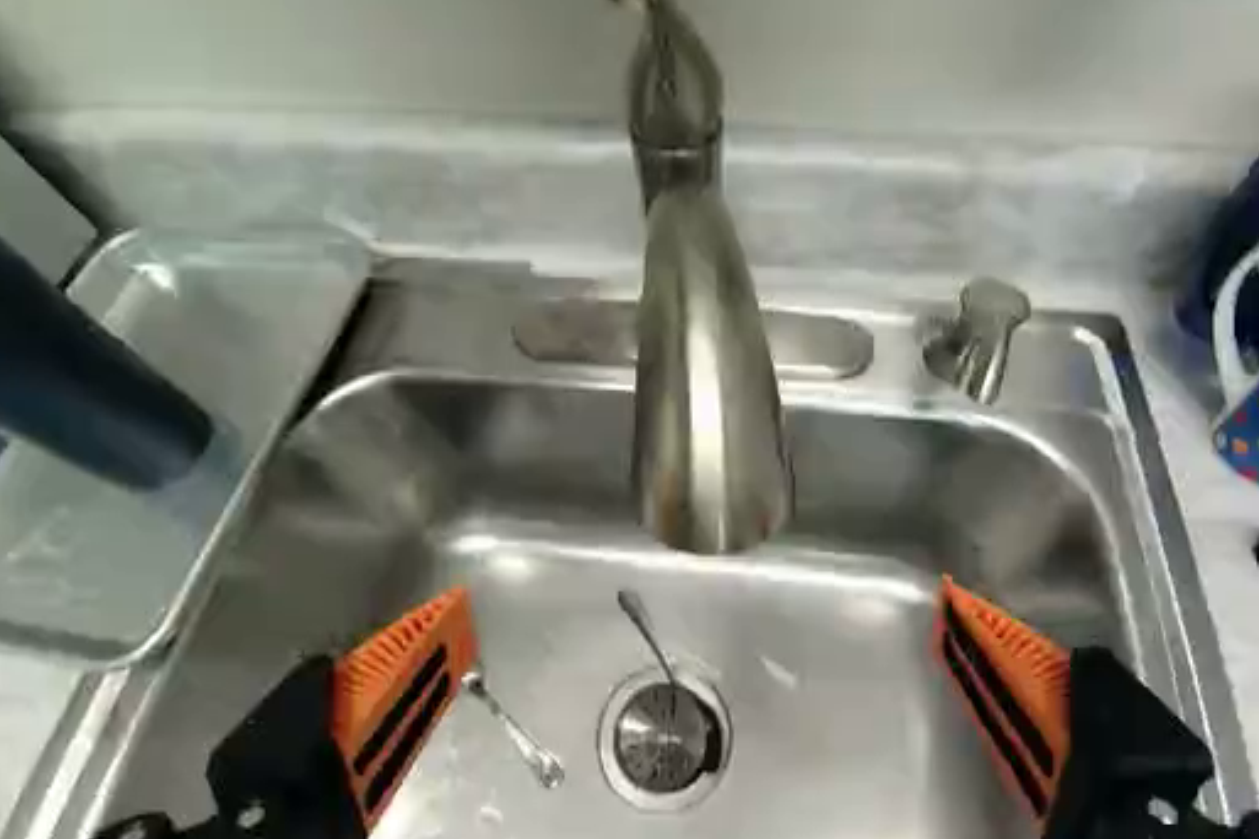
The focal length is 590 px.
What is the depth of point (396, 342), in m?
0.437
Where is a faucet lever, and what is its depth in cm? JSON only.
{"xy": [676, 89], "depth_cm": 26.4}
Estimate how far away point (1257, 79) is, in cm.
33.6
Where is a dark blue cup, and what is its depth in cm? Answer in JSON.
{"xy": [65, 371], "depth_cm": 30.3}
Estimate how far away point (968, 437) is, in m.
0.399
